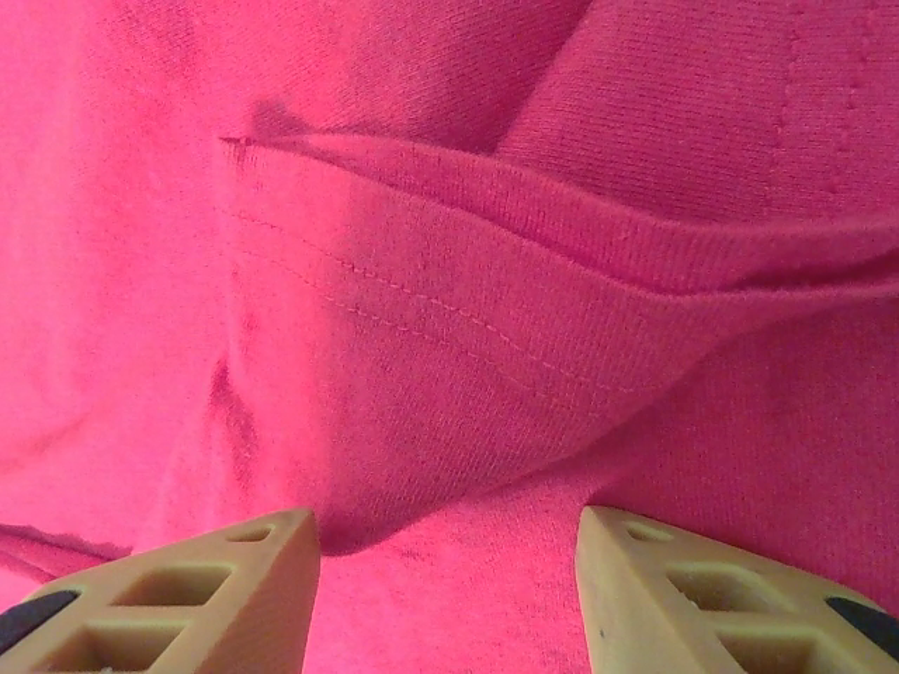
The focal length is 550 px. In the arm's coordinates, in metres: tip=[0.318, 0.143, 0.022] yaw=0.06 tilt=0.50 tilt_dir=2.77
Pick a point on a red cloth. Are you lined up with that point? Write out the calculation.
Red cloth: at (526, 263)
Spot straight below the gripper: (467, 512)
Error right in the image ≈ 0.012 m
Error up in the image ≈ 0.046 m
Image right, in the arm's axes = (cos(yaw), sin(yaw)) = (cos(0.06), sin(0.06)) = (0.998, 0.060)
Image up, in the arm's axes = (-sin(yaw), cos(yaw)) = (-0.060, 0.998)
Move = error right × image right + error up × image up = 0.012 × (0.998, 0.060) + 0.046 × (-0.060, 0.998) = (0.009, 0.047) m
Target = tip + move = (0.318, 0.143) + (0.009, 0.047) = (0.327, 0.190) m
Length of the move = √(0.009² + 0.047²) = 0.048 m
Lined up (within 0.02 m)? 0.048 ≥ 0.02, so no
